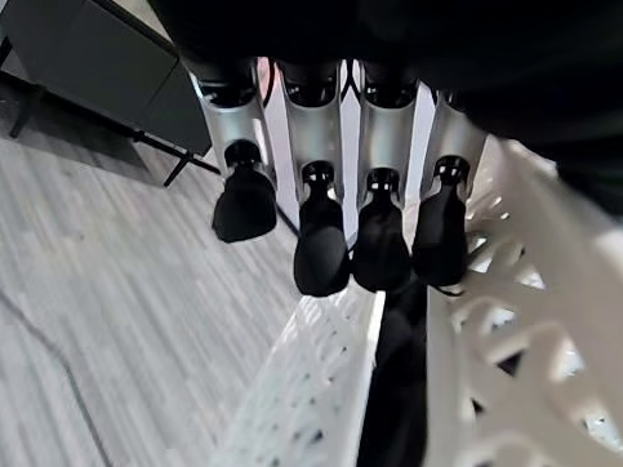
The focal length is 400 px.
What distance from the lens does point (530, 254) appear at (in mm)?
94

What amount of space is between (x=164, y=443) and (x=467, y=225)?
103.4 cm

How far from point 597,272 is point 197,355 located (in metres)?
1.25

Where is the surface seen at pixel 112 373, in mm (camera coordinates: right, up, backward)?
(-467, -333, -1009)

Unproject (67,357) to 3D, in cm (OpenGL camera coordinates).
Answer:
(-54.5, -28.2, -97.3)

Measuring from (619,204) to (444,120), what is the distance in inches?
1.70

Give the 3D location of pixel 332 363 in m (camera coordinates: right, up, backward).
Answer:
(0.007, -0.046, -0.143)

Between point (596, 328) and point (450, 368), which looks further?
point (450, 368)

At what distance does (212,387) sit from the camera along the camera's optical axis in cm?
115.1

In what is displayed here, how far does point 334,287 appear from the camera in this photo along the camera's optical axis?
0.389 feet

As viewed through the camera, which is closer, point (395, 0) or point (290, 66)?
point (395, 0)

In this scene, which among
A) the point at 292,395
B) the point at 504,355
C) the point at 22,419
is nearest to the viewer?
the point at 504,355

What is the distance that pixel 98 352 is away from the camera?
1.03 m

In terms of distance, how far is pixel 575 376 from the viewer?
0.07m

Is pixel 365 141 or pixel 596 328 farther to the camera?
pixel 365 141

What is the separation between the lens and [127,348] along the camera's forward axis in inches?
42.66

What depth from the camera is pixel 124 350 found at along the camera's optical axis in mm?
1075

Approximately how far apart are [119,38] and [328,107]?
1.57 m

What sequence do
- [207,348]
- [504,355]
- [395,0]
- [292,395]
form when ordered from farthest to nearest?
[207,348], [292,395], [504,355], [395,0]

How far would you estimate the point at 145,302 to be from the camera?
49.23 inches

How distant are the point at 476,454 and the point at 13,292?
118.6cm

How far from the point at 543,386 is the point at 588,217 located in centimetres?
3.7

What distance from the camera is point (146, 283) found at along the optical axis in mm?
1320
